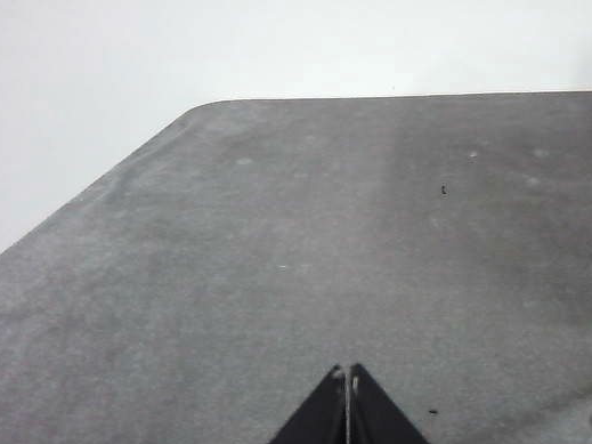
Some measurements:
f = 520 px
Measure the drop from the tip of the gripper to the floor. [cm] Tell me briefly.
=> The drop is 11.4 cm.
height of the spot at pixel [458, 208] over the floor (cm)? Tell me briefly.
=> It's 0.0 cm up.
